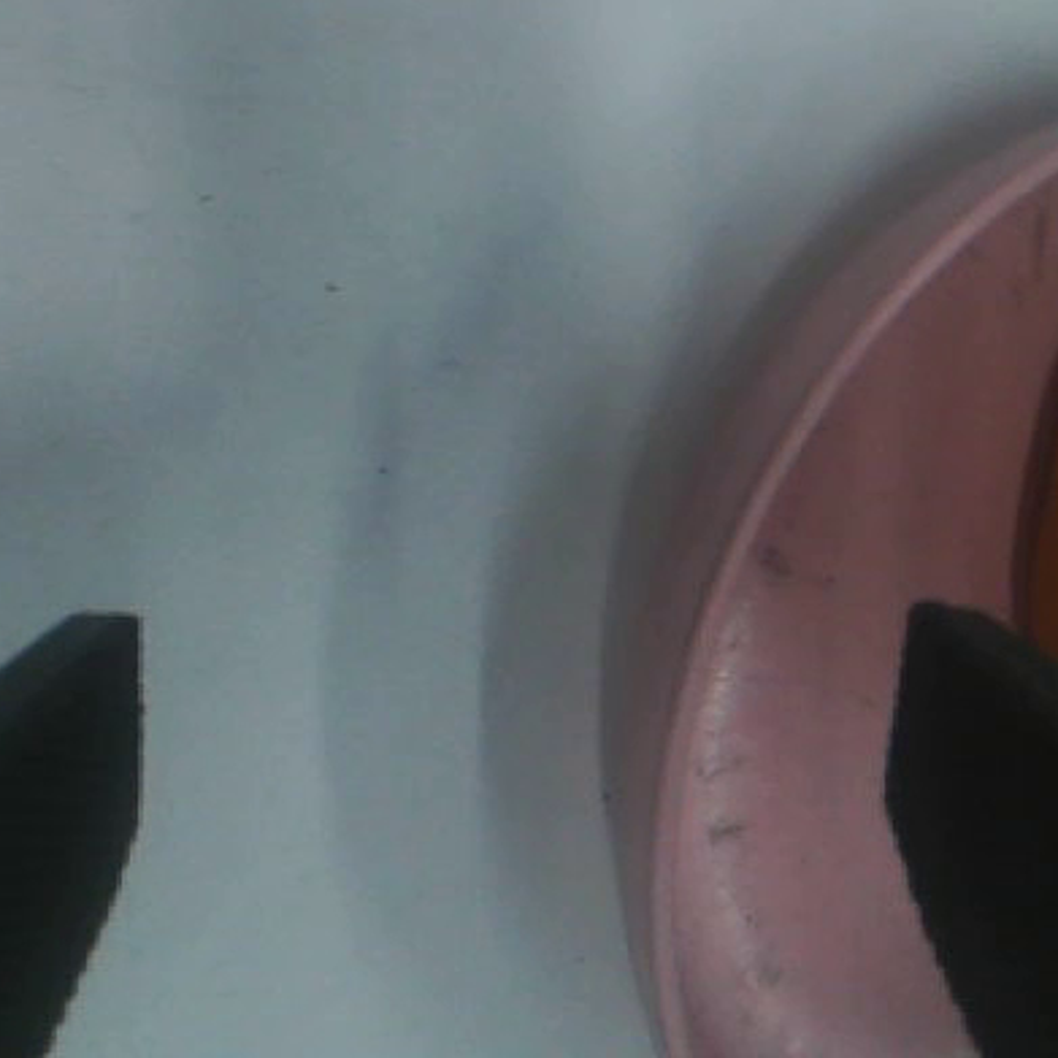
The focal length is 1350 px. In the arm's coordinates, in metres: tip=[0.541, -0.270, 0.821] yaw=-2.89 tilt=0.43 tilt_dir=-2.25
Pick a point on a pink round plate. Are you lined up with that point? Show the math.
Pink round plate: at (864, 483)
Going straight down, the gripper lands at: (359, 554)
Error right in the picture ≈ 0.072 m
Error up in the picture ≈ 0.005 m
Picture right, in the arm's axes = (cos(yaw), sin(yaw)) = (cos(-2.89), sin(-2.89)) = (-0.969, -0.249)
Picture up, in the arm's axes = (-sin(yaw), cos(yaw)) = (0.249, -0.969)
Move = error right × picture right + error up × picture up = 0.072 × (-0.969, -0.249) + 0.005 × (0.249, -0.969) = (-0.069, -0.023) m
Target = tip + move = (0.541, -0.270) + (-0.069, -0.023) = (0.472, -0.293) m
Length of the move = √((-0.069)² + (-0.023)²) = 0.073 m
Lined up (within 0.02 m)? 0.073 ≥ 0.02, so no
